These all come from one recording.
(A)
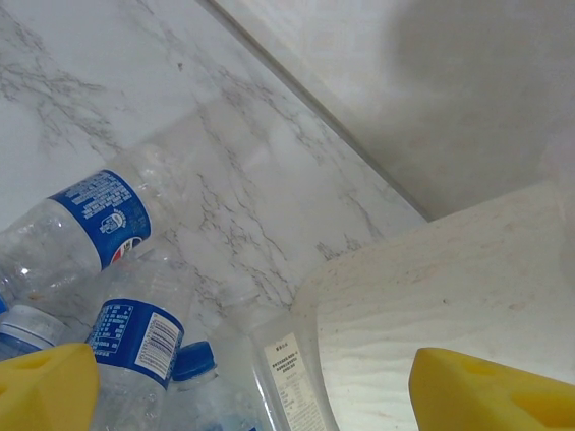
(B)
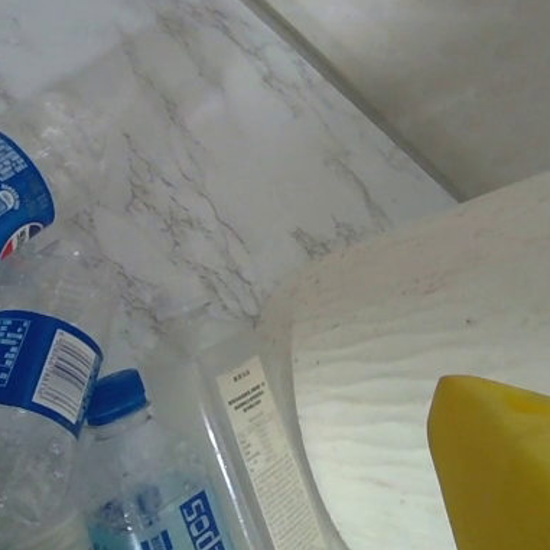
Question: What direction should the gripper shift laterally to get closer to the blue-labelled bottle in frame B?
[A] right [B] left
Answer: B

